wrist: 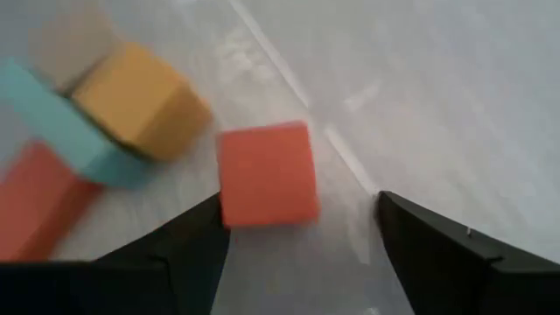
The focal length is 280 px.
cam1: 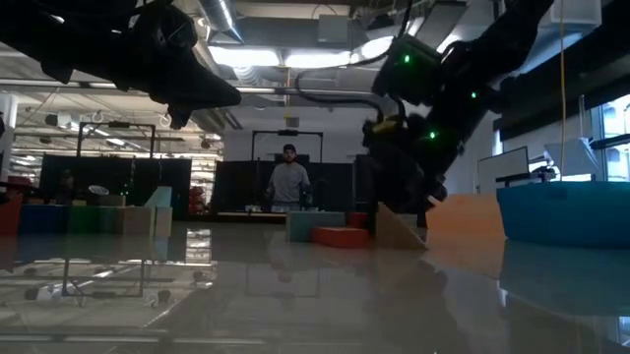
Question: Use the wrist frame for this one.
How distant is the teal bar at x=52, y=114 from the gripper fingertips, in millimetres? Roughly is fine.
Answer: 98

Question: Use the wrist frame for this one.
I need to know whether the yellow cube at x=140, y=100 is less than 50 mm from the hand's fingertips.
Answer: no

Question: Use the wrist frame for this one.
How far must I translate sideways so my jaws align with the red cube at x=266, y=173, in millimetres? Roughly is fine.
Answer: left: 15

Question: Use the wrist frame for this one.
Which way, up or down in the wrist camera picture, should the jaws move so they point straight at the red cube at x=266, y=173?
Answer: up

